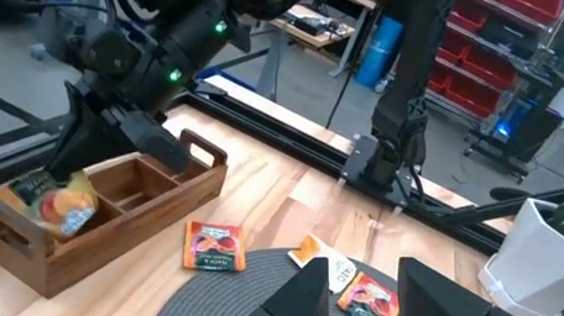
<question>If the camera were rotated 180 degrees about its viewing axis, would the orange tea pouch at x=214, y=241 appear to the right of the gripper?</question>
<answer>Yes.</answer>
<question>If the gripper moves right in the camera's view, relative to the orange tea pouch is it heading away from it or toward it?</question>
<answer>Away from it.</answer>
